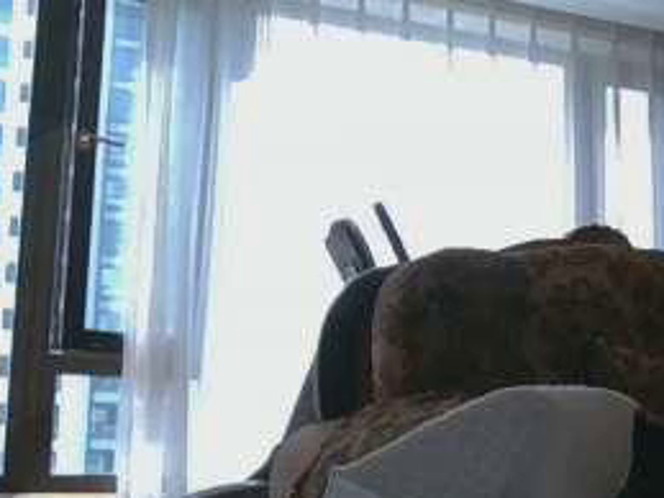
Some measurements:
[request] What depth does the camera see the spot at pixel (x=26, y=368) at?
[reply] 325 centimeters
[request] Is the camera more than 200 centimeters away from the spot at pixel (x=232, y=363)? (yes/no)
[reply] yes
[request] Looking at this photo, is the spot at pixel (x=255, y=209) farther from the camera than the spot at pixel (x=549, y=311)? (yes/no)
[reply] yes
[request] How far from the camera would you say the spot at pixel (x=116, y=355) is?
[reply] 330 centimeters
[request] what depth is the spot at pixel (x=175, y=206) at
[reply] 329 centimeters
